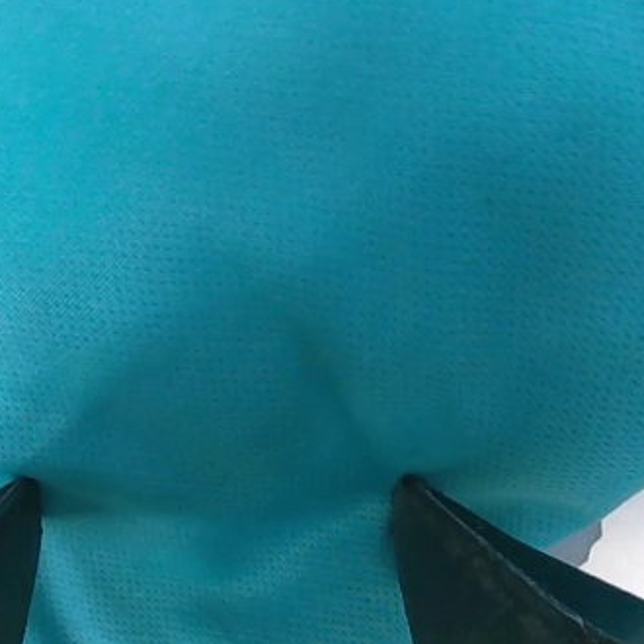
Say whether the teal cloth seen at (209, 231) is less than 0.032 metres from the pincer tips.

Nope

